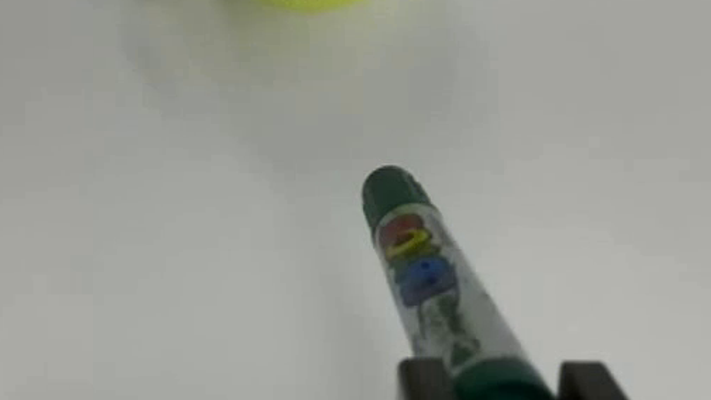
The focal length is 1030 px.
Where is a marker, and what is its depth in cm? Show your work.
Location: (459, 331)
Endpoints: (410, 343), (492, 299)
Span in the image = sqrt((492 - 410)**2 + (343 - 299)**2) = 93 px
True span ~ 1.7 cm
Depth = focal length * true span / span in the image = 1030 * 1.7 / 93 = 18.8 cm
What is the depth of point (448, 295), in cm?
19.2
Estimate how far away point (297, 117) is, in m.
0.386
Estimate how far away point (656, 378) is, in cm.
36.0
